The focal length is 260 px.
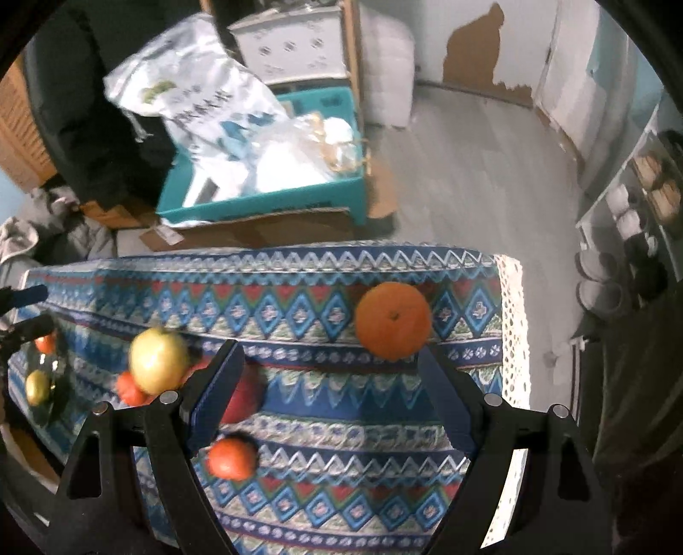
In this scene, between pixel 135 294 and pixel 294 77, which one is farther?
pixel 294 77

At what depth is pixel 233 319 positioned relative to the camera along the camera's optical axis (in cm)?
27.3

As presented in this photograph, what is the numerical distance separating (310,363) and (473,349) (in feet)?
0.529

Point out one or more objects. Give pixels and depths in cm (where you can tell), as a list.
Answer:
- dark dish [58, 384]
- large orange [393, 320]: 19.9 cm
- table [299, 491]: 19.7 cm

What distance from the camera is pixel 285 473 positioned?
0.682 feet

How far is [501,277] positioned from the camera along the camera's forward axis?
0.228 meters

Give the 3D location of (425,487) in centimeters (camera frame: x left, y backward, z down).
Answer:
(-9.0, -17.8, 20.0)

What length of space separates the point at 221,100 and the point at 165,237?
0.448m

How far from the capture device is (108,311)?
288 mm

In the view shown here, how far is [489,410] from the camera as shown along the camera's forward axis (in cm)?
6.5

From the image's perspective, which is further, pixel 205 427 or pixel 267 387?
pixel 267 387

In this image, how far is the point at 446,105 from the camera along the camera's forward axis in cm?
95.8

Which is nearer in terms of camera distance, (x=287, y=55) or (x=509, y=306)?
(x=509, y=306)

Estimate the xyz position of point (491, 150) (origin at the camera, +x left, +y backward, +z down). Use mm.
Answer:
(-640, -818, -502)

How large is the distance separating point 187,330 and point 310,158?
29.3 centimetres

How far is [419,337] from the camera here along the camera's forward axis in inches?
7.85

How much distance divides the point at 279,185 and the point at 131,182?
444 millimetres

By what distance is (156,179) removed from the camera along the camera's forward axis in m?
0.591
